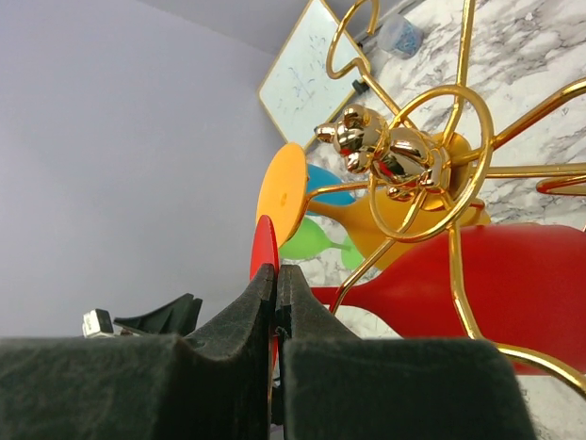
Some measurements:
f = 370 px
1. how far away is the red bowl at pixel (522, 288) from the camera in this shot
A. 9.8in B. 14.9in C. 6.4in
C
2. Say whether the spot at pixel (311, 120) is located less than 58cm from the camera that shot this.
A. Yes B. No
B
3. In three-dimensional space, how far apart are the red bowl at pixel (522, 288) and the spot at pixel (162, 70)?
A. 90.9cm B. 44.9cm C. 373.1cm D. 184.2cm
A
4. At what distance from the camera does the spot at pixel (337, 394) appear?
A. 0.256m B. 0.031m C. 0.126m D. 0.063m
B
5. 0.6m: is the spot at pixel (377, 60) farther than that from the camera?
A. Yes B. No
A
